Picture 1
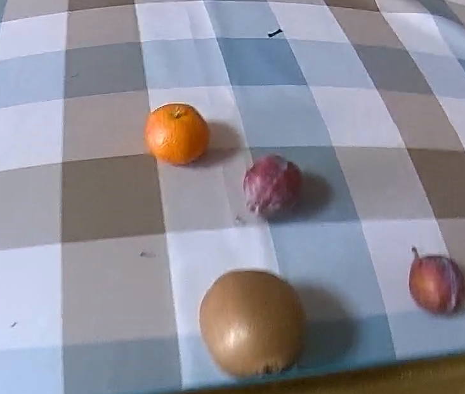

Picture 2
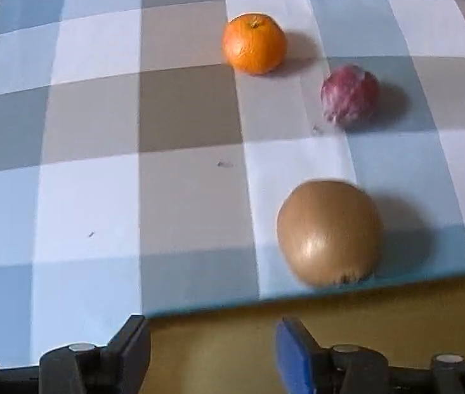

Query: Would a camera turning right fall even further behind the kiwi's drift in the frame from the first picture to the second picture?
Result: No.
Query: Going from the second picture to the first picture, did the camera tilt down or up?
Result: Up.
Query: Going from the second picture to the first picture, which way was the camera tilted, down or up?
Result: Up.
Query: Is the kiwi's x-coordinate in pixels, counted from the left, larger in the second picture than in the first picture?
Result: Yes.
